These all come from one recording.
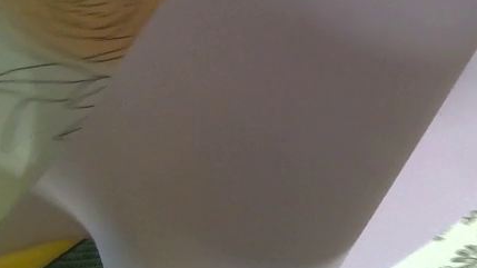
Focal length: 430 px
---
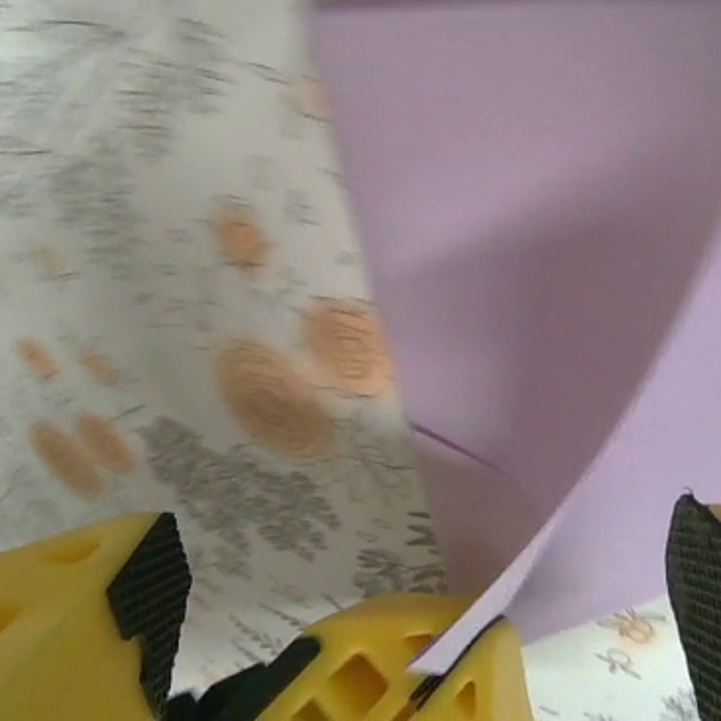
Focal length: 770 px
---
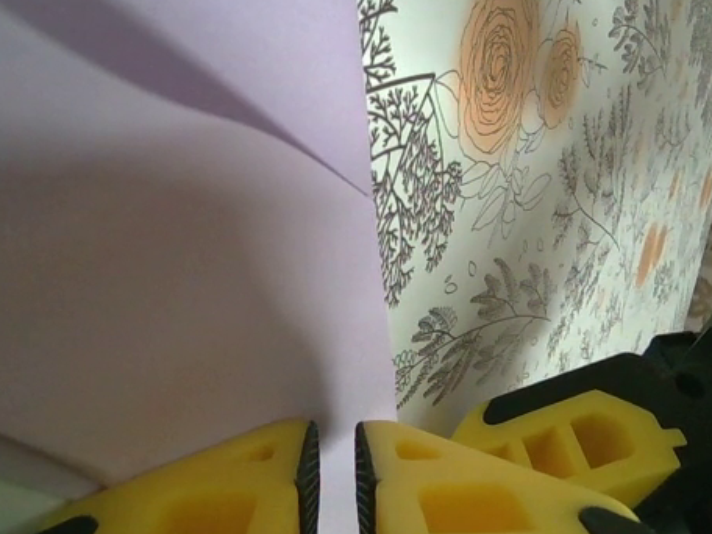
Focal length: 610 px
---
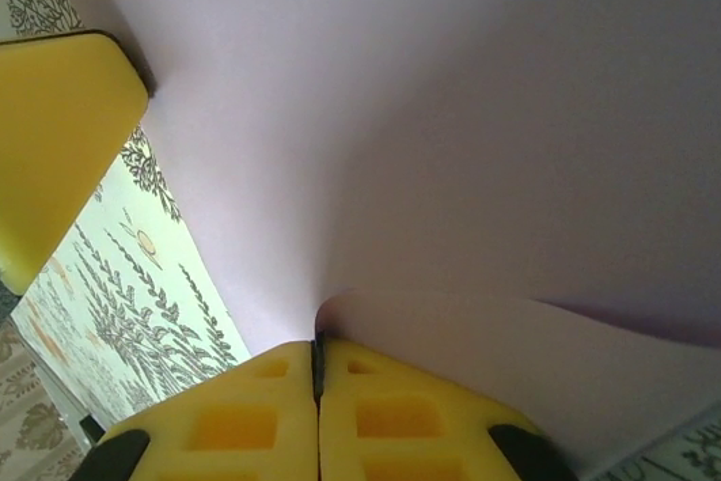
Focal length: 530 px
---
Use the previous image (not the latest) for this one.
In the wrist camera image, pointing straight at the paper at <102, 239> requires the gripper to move up.
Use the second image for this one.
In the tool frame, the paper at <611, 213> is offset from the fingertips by 1in to the right, 1in up and 2in forward.
